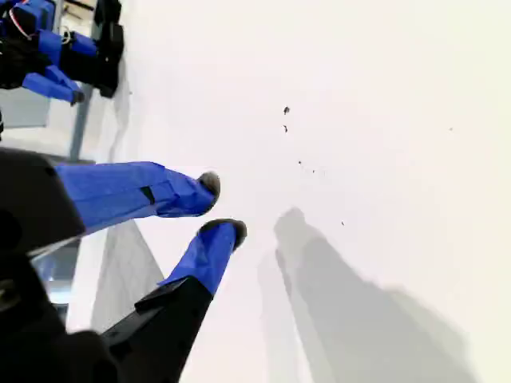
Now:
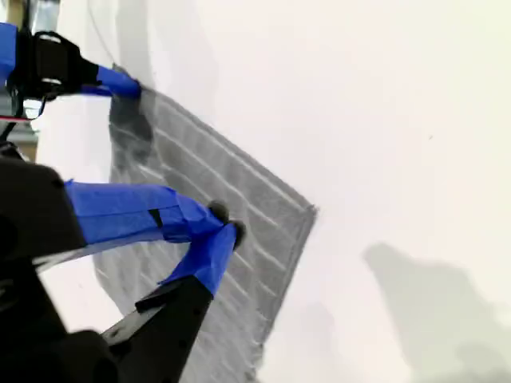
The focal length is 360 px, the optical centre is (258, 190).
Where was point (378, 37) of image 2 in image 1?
[207, 140]
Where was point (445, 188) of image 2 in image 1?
[241, 257]
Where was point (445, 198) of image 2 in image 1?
[241, 267]
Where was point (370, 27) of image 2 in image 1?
[204, 134]
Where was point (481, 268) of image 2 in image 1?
[265, 338]
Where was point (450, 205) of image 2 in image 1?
[244, 273]
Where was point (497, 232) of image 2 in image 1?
[270, 294]
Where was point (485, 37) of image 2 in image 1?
[248, 122]
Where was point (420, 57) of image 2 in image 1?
[223, 148]
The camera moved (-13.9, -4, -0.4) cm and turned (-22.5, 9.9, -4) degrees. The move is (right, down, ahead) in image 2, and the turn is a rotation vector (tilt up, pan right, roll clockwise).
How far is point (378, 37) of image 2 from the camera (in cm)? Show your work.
Match in image 1: (207, 140)
Lens distortion: small
Without the rotation = (207, 140) rotated by (22.5, -9.9, 4) degrees = (137, -35)
Parallax in x = 137 - 378 = -241 px
Pixels from centre = 137 - 258 = -121 px
Depth = (focal length * move right - pixels from centre * move ahead) / parallax = (360 * (-13.9) - (-121) * (-0.4)) / (-241) = (-5004 - 48.4) / (-241) = -5052.4 / (-241) = 21.0 cm
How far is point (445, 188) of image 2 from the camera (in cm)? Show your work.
Match in image 1: (241, 257)
Lens distortion: small
Without the rotation = (241, 257) rotated by (22.5, -9.9, 4) degrees = (177, 110)
Parallax in x = 177 - 445 = -268 px
Pixels from centre = 177 - 258 = -81 px
Depth = (focal length * move right - pixels from centre * move ahead) / parallax = (360 * (-13.9) - (-81) * (-0.4)) / (-268) = (-5004 - 32.4) / (-268) = -5036.4 / (-268) = 18.8 cm
